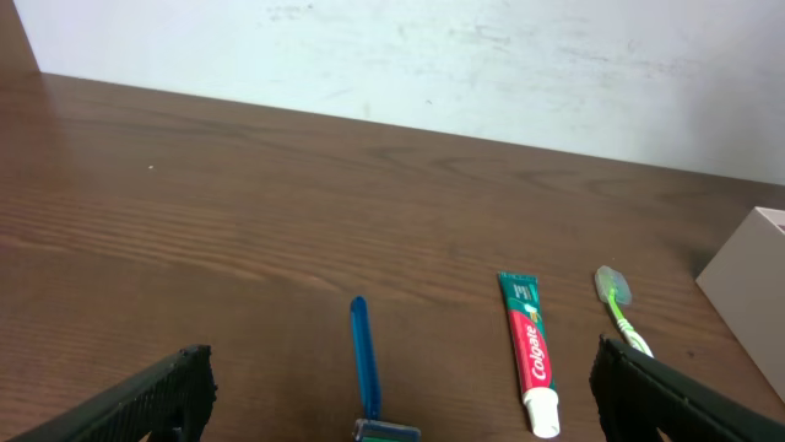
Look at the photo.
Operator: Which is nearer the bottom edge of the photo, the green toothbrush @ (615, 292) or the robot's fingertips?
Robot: the robot's fingertips
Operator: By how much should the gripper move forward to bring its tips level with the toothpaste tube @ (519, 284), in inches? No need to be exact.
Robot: 8 in
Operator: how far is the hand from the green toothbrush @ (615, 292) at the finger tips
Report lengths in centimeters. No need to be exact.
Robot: 32 cm
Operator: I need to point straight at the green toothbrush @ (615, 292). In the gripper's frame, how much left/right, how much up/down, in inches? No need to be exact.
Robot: right by 8 in and down by 5 in
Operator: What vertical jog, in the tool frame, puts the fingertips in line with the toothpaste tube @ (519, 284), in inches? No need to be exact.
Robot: down by 5 in
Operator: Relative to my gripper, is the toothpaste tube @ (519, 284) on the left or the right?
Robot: right
